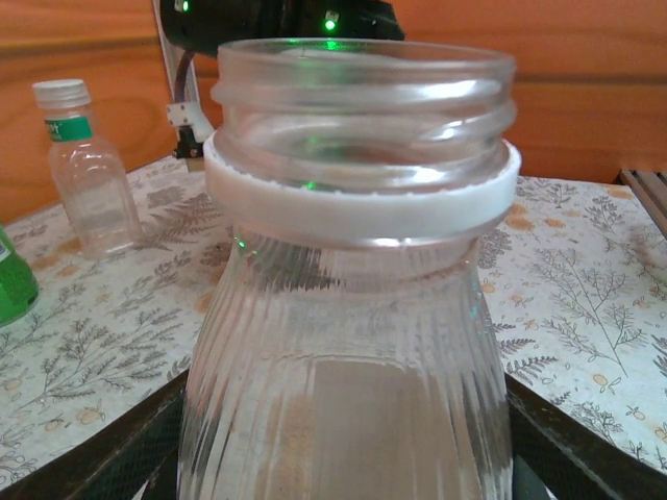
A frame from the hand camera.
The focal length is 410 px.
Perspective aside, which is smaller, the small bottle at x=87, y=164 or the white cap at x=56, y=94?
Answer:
white cap
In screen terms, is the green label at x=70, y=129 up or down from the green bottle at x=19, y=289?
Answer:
up
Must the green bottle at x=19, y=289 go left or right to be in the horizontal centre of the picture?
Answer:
right
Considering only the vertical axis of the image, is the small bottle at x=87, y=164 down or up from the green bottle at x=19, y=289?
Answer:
up
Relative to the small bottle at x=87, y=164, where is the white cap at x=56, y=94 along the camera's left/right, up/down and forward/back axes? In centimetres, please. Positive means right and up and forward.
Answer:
-1.0, 5.3, -2.6
